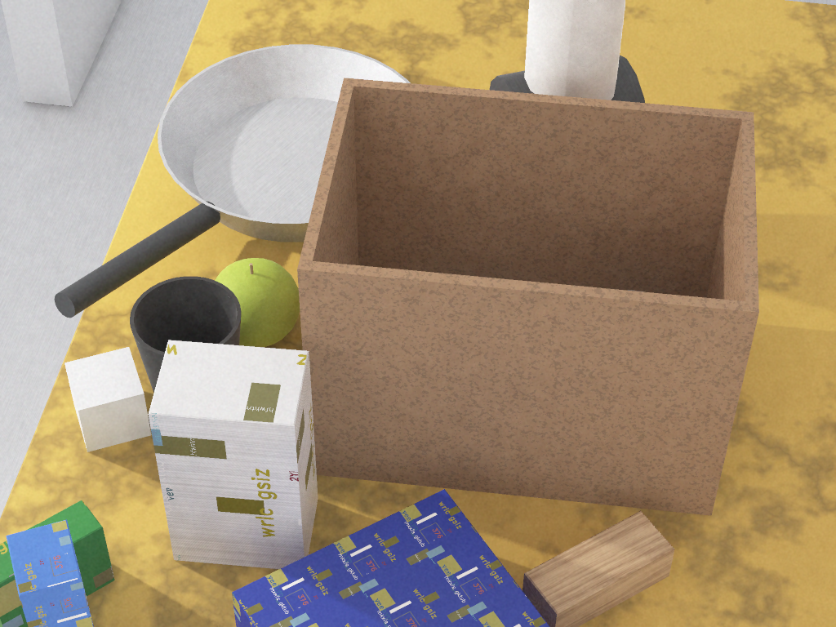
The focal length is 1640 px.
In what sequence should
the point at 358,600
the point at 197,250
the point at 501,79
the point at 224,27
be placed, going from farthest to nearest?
the point at 224,27
the point at 197,250
the point at 501,79
the point at 358,600

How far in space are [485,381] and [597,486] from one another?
0.448 feet

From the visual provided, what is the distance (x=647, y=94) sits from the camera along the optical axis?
1.544 metres

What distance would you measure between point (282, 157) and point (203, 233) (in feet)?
0.371

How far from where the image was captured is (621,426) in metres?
1.150

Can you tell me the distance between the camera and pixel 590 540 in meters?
1.153

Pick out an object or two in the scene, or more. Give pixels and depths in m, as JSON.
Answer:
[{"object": "box", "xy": [236, 453], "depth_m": 1.081}, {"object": "cube", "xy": [108, 398], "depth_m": 1.219}]

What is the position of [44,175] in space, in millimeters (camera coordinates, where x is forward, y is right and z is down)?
(2686, -612, -225)

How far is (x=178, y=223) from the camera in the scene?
1.346 meters

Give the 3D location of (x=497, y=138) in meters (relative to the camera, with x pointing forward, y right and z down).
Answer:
(1.223, 0.059, -0.131)

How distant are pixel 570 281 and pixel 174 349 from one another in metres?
0.368

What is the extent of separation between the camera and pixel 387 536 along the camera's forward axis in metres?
1.125

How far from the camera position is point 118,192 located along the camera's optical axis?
2661 mm

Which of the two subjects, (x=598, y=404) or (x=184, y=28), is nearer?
(x=598, y=404)

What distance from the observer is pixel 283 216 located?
142.1 cm

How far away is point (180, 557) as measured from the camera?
46.32 inches

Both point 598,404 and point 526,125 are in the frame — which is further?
point 526,125

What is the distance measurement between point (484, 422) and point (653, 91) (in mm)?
508
